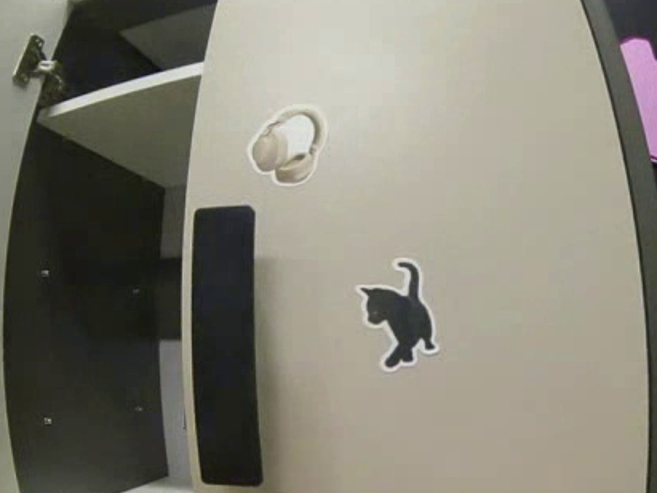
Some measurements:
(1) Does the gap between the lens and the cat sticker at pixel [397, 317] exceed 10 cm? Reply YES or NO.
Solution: YES
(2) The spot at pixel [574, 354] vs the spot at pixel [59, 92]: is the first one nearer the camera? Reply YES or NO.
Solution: YES
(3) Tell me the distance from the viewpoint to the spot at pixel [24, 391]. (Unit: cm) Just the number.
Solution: 42.5
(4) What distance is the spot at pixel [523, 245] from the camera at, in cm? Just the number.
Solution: 26.1
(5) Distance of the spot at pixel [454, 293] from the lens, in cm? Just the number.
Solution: 26.3
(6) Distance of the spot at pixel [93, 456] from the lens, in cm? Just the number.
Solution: 49.5
